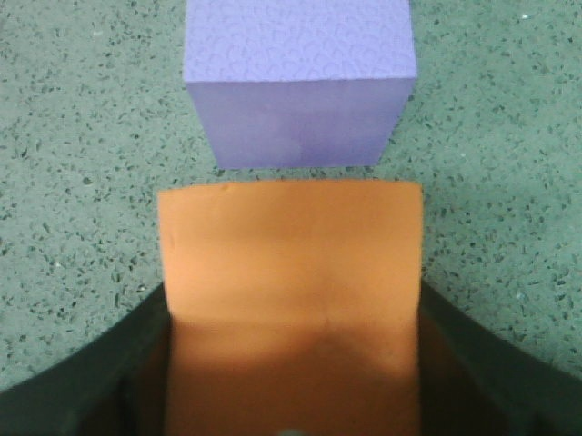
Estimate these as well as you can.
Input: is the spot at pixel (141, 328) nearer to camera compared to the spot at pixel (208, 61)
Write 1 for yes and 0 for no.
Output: 1
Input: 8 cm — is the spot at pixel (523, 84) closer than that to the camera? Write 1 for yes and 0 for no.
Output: 0
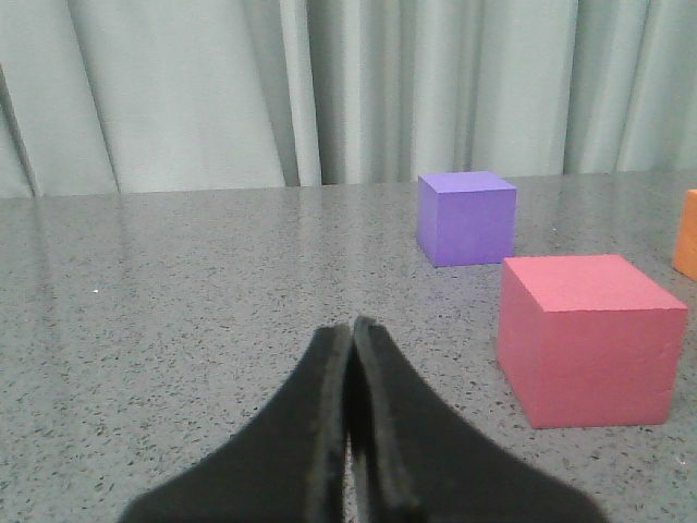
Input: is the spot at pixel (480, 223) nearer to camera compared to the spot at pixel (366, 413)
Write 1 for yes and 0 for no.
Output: 0
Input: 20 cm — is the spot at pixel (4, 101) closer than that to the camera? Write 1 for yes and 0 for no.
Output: 0
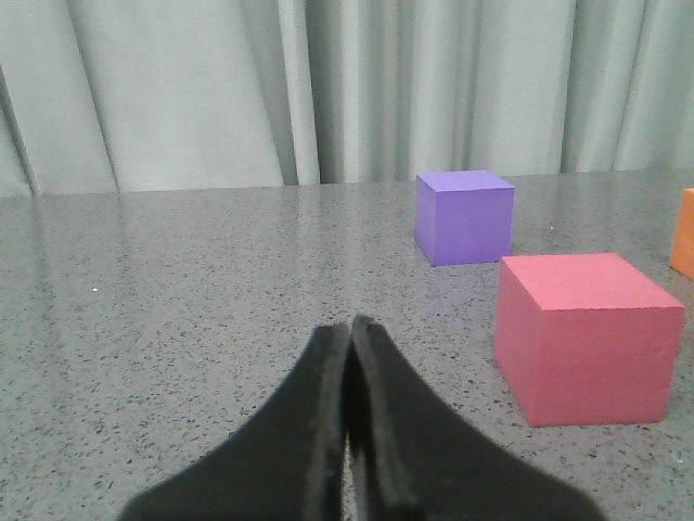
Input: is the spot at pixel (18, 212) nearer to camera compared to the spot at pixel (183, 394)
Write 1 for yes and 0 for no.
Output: 0
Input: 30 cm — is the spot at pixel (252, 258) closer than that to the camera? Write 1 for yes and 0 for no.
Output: 0
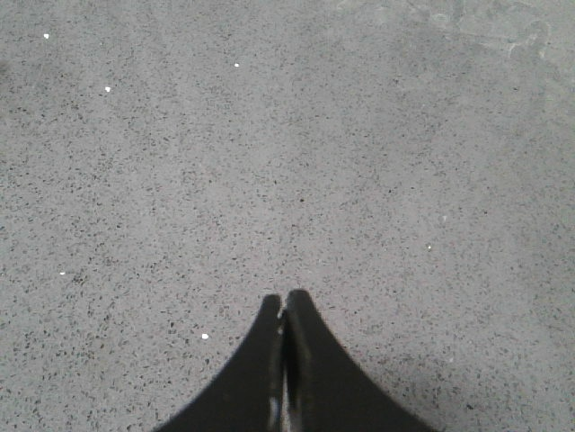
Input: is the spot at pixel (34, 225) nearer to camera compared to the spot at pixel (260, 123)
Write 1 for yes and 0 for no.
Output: 1
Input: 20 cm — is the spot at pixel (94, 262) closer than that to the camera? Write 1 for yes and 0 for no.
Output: 0
